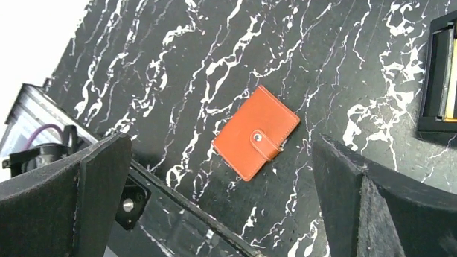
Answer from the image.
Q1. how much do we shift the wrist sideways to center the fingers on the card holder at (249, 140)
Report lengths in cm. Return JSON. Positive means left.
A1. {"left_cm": -2.7}

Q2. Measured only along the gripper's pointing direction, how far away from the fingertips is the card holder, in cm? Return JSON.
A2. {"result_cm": 14.5}

